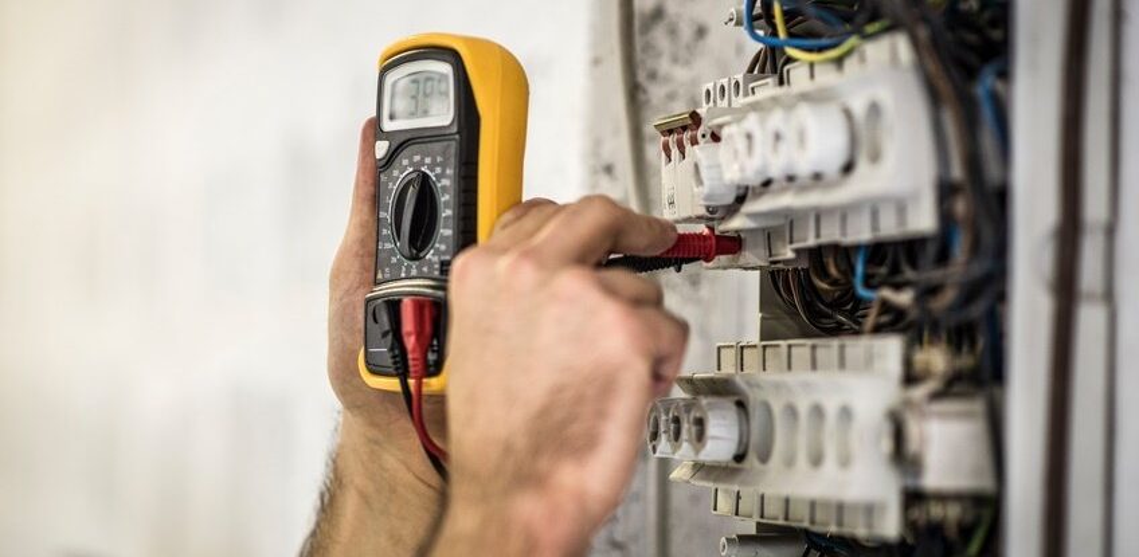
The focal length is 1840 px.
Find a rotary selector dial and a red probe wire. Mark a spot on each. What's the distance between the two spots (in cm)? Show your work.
Rotary selector dial: pixel (419, 212), depth ≈ 70.5 cm
Red probe wire: pixel (418, 361), depth ≈ 68.9 cm
Offset across the image ≈ 5.7 cm
Depth offset = 70.5 - 68.9 = 1.6 cm
Total distance = sqrt(offset across the image^2 + depth offset^2) = sqrt(5.7^2 + 1.6^2) = 5.9 cm
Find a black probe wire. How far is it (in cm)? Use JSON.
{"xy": [410, 415], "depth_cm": 70.9}
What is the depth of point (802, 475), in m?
0.597
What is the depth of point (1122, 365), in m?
0.546
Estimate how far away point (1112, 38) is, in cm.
54.5
